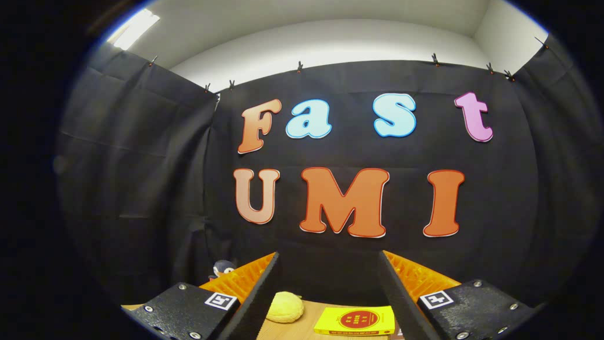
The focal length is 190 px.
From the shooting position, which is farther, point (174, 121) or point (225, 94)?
point (225, 94)

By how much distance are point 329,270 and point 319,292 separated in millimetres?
151

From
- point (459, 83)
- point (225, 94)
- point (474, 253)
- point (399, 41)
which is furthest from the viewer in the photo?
point (225, 94)

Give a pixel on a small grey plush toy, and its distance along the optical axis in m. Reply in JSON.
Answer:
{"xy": [222, 268], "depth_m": 0.611}

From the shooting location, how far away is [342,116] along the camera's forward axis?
0.811 metres

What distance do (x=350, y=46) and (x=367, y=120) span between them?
0.717 meters

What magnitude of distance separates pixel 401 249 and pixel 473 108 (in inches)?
31.07

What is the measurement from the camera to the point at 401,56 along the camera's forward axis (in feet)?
2.689

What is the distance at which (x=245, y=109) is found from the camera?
1.096 m

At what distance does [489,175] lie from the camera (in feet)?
1.623

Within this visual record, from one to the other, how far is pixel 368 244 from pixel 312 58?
1.274 meters

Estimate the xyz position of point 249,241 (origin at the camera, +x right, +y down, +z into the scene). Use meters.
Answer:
(-0.292, 0.425, 0.929)

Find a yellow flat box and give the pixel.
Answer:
(355,321)

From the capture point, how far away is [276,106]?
39.09 inches

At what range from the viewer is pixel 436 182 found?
0.601m

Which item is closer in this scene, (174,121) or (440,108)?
(440,108)

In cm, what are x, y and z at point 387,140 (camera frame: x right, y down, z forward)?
(34.0, -13.9, 70.9)

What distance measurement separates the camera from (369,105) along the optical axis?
76.3 cm

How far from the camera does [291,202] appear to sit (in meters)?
0.852
